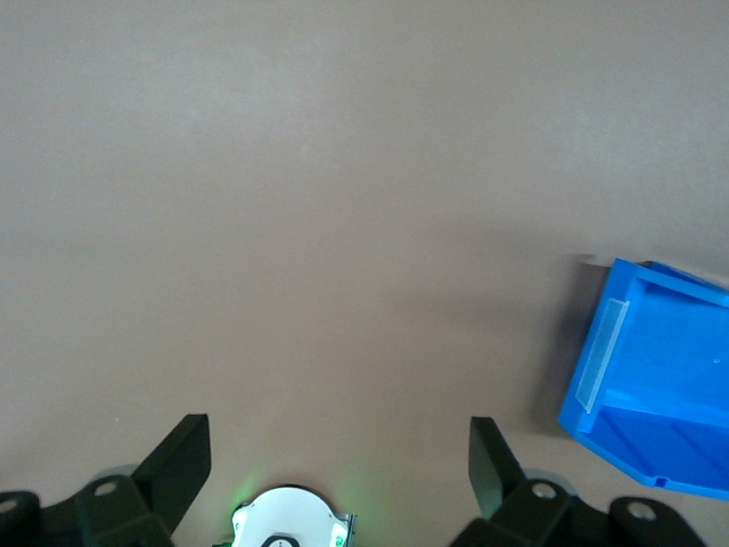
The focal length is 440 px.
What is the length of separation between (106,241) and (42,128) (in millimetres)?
162

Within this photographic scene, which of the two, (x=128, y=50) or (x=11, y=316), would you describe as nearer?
(x=128, y=50)

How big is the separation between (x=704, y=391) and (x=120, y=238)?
0.855 m

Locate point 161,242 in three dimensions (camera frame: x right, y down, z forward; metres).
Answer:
(-0.285, -0.050, 0.605)

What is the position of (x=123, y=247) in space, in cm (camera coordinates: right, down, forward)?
(-34.0, -4.2, 60.9)

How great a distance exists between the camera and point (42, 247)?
615 millimetres

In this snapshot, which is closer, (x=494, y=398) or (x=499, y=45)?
(x=499, y=45)

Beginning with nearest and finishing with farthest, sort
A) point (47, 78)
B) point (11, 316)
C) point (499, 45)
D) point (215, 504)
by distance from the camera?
point (499, 45)
point (47, 78)
point (11, 316)
point (215, 504)

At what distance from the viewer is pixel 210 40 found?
1.758 feet

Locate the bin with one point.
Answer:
[656,386]

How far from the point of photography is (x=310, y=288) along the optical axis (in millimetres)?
613

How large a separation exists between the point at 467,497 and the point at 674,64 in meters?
0.657

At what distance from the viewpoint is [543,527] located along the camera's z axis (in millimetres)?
92

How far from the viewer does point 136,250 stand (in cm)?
61.0

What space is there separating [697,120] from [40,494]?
111.3cm

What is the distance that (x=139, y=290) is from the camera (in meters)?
0.625

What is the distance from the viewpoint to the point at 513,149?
553mm

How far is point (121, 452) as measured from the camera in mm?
701
